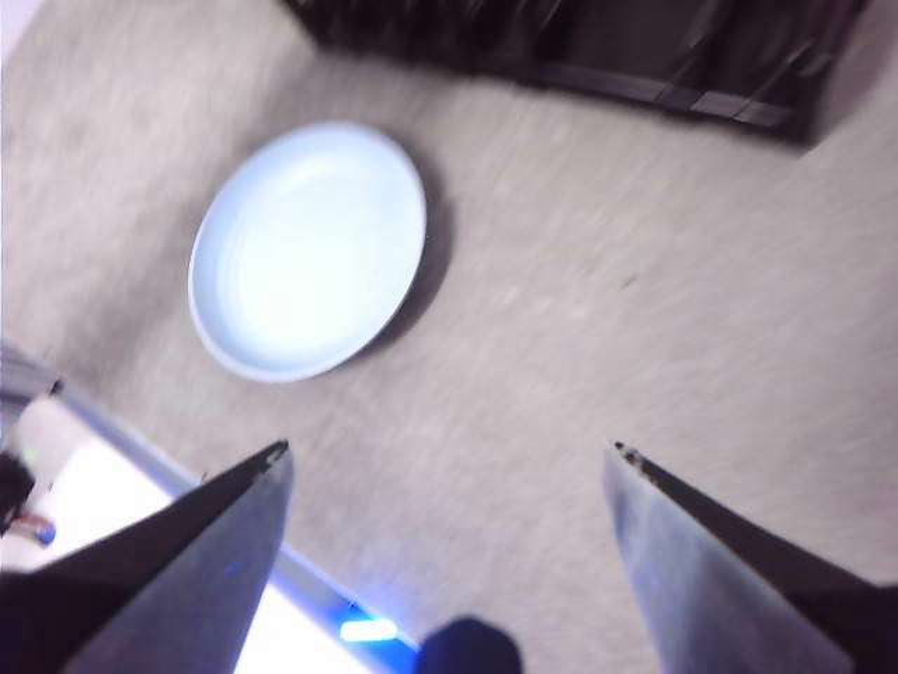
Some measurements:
For someone facing the lens head-on, which arm, right or left, could reach the blue plate at [309, 252] without crossing their body? Right
Suppose a sheet of paper hides the photo's right half. Would most of the rack at [588, 41] be hidden? Yes
Between saying the blue plate at [309, 252] is on the photo's right and saying it is on the photo's left, which is accurate, the second or the first? The second
